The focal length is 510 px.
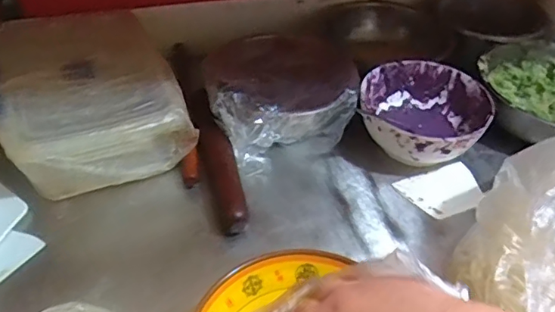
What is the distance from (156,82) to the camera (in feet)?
2.250

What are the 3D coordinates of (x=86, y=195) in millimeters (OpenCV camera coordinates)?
(-250, 52, 672)

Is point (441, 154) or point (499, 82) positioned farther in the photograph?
point (499, 82)

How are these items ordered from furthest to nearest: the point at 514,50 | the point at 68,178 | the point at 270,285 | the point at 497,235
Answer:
the point at 514,50 → the point at 68,178 → the point at 497,235 → the point at 270,285

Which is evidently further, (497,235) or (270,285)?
(497,235)

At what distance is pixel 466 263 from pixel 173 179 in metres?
0.382

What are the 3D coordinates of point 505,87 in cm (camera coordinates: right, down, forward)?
(38.2, -11.5, 86.0)

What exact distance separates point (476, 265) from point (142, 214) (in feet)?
1.328

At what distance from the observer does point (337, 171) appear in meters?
0.719

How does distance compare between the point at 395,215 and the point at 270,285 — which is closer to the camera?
the point at 270,285

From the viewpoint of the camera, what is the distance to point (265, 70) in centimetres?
77.3

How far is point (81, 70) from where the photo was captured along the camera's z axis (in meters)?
0.703

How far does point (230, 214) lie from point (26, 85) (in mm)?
324

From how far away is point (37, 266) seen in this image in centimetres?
59.7

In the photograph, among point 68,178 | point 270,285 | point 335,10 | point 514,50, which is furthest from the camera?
point 335,10

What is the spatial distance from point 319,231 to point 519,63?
495 mm

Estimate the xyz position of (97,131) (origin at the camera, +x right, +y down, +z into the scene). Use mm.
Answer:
(-216, -29, 614)

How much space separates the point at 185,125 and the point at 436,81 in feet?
1.282

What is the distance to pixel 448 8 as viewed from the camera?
3.422ft

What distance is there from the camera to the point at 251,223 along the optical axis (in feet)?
2.100

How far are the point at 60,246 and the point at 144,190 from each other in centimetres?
12.4

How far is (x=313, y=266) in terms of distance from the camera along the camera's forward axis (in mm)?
484

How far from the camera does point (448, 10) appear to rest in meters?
1.044
